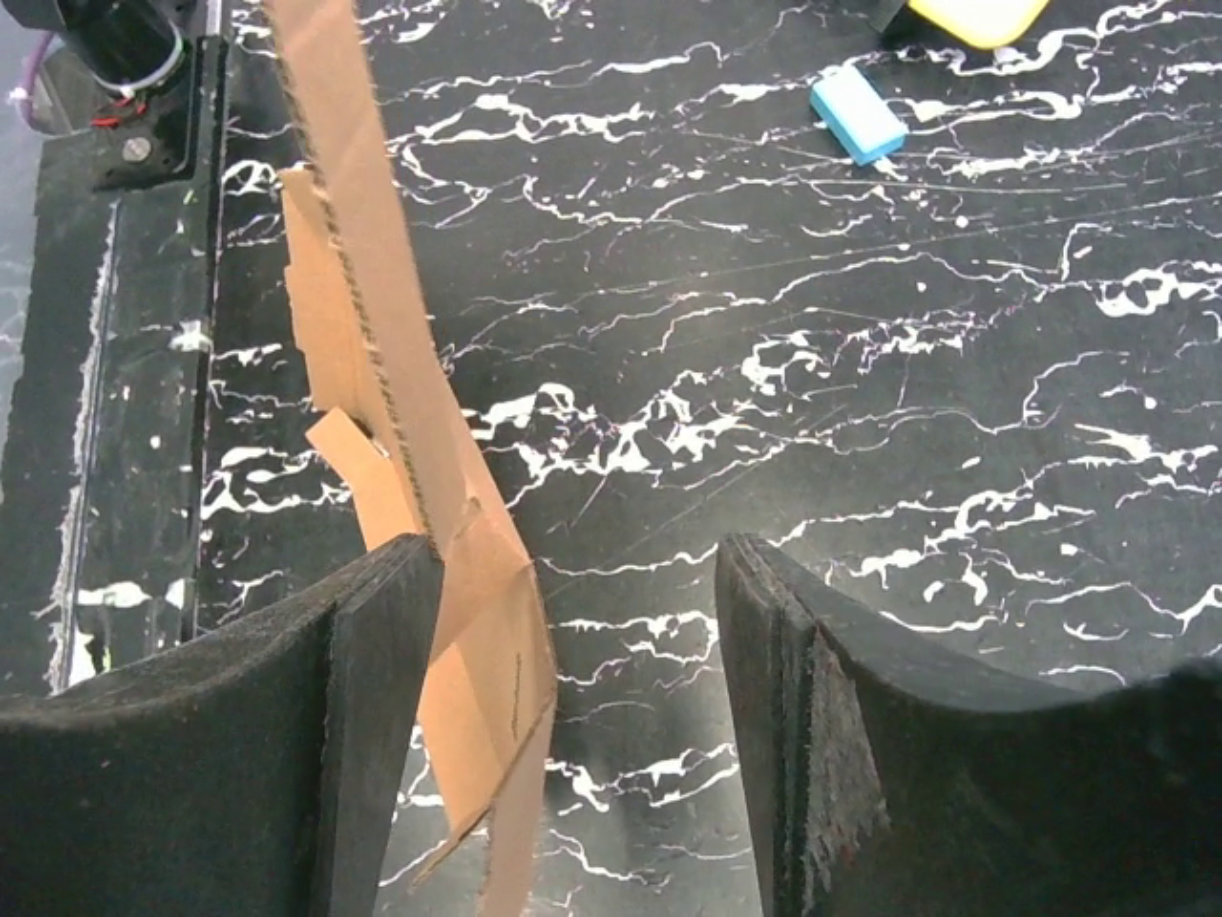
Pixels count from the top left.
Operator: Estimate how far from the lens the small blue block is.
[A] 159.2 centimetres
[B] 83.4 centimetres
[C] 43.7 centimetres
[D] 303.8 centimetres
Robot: [C]
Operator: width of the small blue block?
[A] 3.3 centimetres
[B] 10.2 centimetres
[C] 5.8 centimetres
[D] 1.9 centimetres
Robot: [A]
